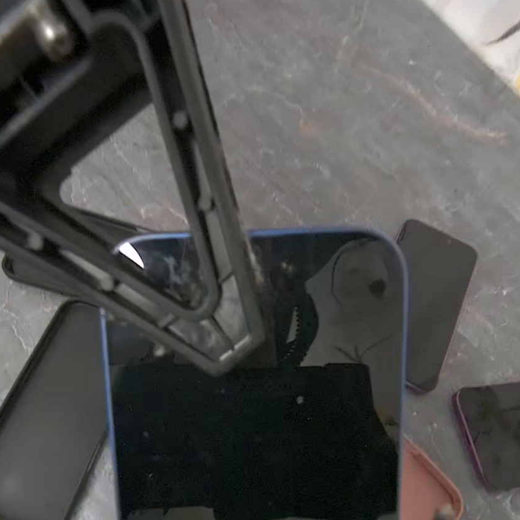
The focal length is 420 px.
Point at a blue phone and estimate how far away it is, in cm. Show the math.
Location: (256, 471)
Endpoints: (115, 463), (398, 463)
Span in pixels = 398 − 115 = 283 px
True span ≈ 6.9 cm
Distance from the camera = focal length × true span / span in pixels = 420 × 6.9 / 283 = 10.2 cm
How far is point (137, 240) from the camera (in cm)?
9.5
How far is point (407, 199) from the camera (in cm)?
41.4
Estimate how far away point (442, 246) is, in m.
0.378
